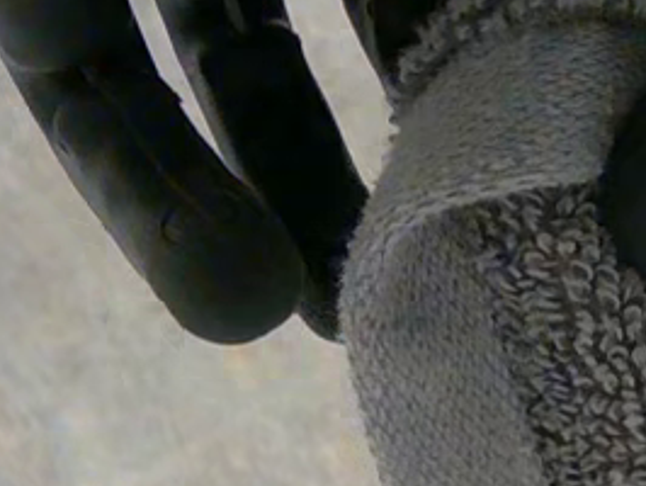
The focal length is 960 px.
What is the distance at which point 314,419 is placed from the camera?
636 mm

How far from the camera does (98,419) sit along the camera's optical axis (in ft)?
2.070

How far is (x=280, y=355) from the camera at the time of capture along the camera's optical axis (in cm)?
63.4

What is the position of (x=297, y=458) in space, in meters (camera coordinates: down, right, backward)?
(0.143, -0.017, -0.636)

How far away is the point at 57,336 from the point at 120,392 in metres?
0.051

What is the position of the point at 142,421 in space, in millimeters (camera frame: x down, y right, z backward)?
(115, -114, -632)

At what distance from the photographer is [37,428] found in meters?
0.630

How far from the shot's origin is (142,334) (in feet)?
2.072

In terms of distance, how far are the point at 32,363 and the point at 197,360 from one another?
0.099 meters

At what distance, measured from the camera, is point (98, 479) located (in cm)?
63.1

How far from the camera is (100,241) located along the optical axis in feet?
2.068

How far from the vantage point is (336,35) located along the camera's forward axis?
0.634 m

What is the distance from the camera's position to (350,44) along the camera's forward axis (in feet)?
2.081

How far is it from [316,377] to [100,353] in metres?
0.135

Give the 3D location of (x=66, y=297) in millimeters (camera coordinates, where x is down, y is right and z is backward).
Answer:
(36, -156, -629)
